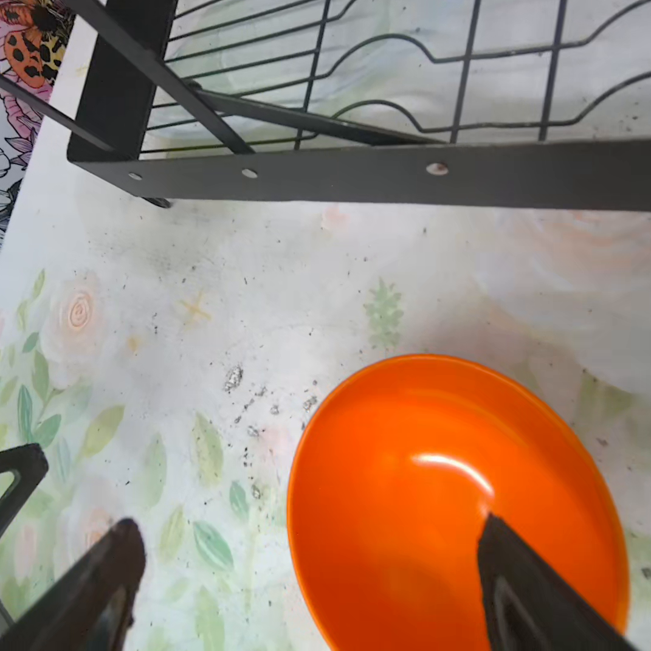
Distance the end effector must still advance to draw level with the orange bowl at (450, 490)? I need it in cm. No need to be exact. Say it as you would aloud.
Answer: seven centimetres
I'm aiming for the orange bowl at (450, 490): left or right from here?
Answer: right
